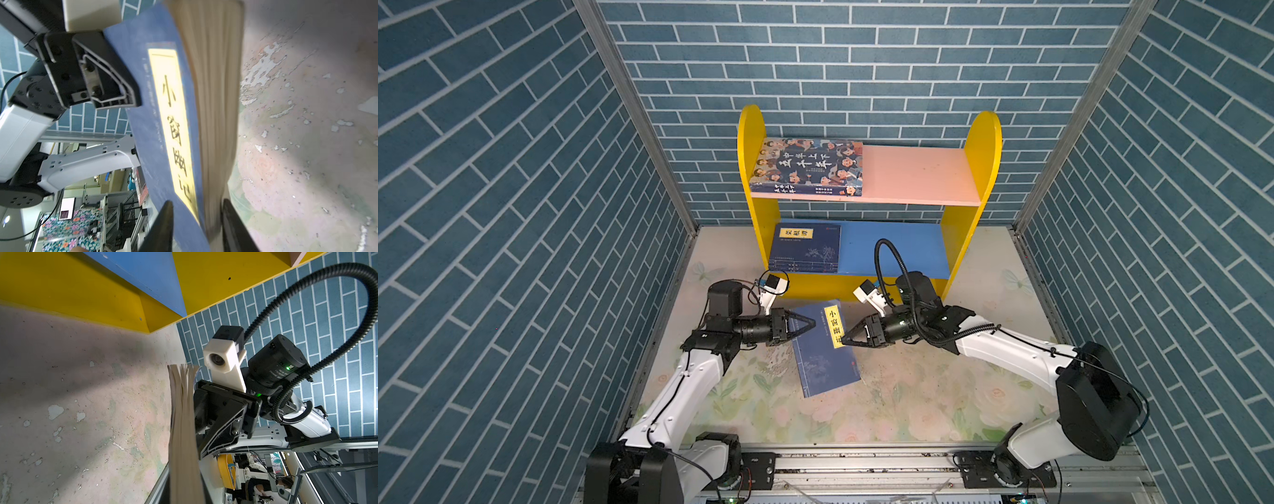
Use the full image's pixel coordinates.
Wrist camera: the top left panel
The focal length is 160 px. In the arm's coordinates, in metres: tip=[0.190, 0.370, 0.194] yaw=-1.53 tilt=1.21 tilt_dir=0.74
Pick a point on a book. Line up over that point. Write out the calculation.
Book: at (159, 114)
Spot straight below the gripper: (198, 207)
Offset right in the picture ≈ 0.001 m
Offset up in the picture ≈ 0.049 m
Picture right, in the arm's axes = (cos(yaw), sin(yaw)) = (cos(-1.53), sin(-1.53)) = (0.041, -0.999)
Picture up, in the arm's axes = (-sin(yaw), cos(yaw)) = (0.999, 0.041)
Move = offset right × picture right + offset up × picture up = 0.001 × (0.041, -0.999) + 0.049 × (0.999, 0.041) = (0.049, 0.001) m
Goal = tip + move = (0.190, 0.370) + (0.049, 0.001) = (0.239, 0.371) m
Distance to move = √(0.049² + 0.001²) = 0.049 m
Lined up already (within 0.02 m)? 0.049 ≥ 0.02, so no
